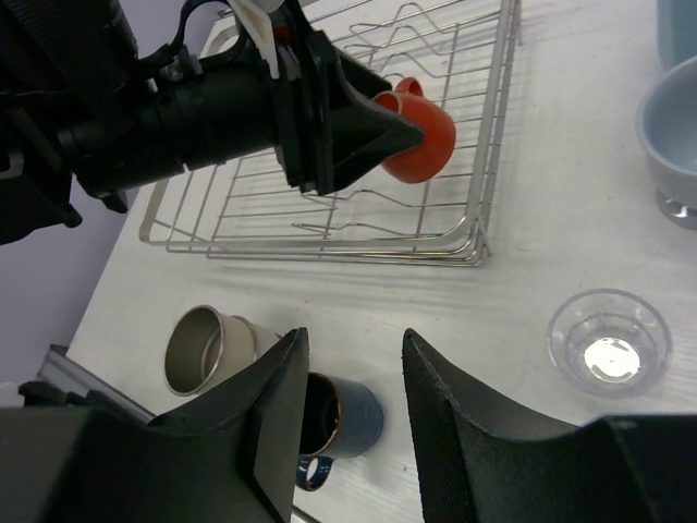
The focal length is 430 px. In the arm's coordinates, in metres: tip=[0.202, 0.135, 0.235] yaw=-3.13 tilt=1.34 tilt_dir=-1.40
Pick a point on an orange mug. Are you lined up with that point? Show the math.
Orange mug: pixel (417, 163)
Spot straight below the gripper: (518, 392)
Error right in the picture: about -0.021 m
Error up in the picture: about 0.147 m
Picture right, in the arm's axes = (cos(yaw), sin(yaw)) = (cos(-3.13), sin(-3.13)) = (-1.000, -0.012)
Picture up, in the arm's axes = (-sin(yaw), cos(yaw)) = (0.012, -1.000)
Move = error right * picture right + error up * picture up = -0.021 * (-1.000, -0.012) + 0.147 * (0.012, -1.000) = (0.023, -0.147) m
Target = tip + move = (0.202, 0.135) + (0.023, -0.147) = (0.225, -0.012) m
Length of the move = sqrt(0.023^2 + (-0.147)^2) = 0.149 m
Lined up (within 0.02 m)? 0.149 >= 0.02, so no
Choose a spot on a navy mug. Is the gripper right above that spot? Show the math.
Navy mug: pixel (342, 416)
Spot straight below the gripper: (518, 392)
Error right in the picture: about -0.103 m
Error up in the picture: about -0.019 m
Picture right, in the arm's axes = (cos(yaw), sin(yaw)) = (cos(-3.13), sin(-3.13)) = (-1.000, -0.012)
Picture up, in the arm's axes = (-sin(yaw), cos(yaw)) = (0.012, -1.000)
Move = error right * picture right + error up * picture up = -0.103 * (-1.000, -0.012) + (-0.019) * (0.012, -1.000) = (0.103, 0.020) m
Target = tip + move = (0.202, 0.135) + (0.103, 0.020) = (0.305, 0.155) m
Length of the move = sqrt(0.103^2 + 0.020^2) = 0.105 m
Lined up (within 0.02 m)? 0.105 >= 0.02, so no
